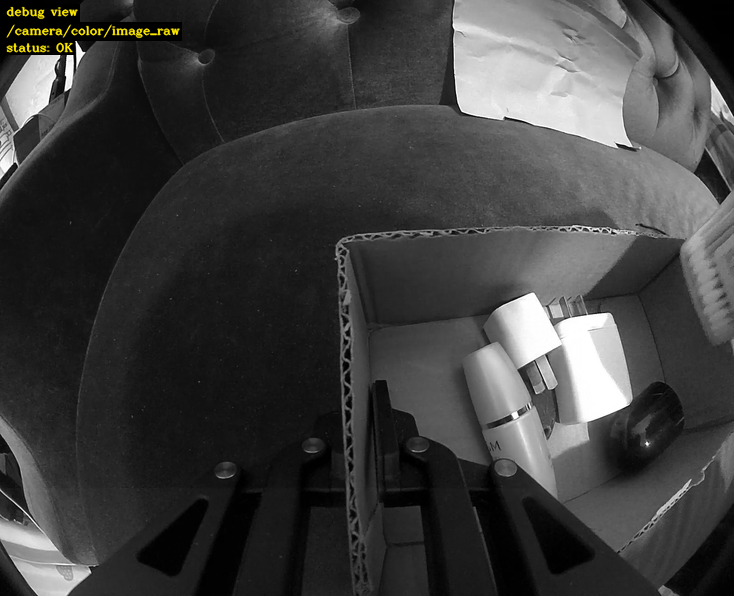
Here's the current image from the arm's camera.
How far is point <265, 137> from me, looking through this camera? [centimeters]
26.7 cm
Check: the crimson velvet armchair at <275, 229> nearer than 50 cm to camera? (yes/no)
yes
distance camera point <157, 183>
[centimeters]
27.2 cm
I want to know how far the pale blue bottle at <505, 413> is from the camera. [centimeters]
10.0 cm
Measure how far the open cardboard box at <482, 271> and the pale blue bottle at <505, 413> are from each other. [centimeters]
5.9 cm
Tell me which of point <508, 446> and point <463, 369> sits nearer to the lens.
point <508, 446>
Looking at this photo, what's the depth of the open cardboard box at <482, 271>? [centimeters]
10.6 cm
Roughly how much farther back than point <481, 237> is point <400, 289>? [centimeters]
2.7 cm
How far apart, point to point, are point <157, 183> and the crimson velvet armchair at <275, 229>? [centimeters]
25.6 cm
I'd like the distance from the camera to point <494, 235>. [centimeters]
8.7 cm
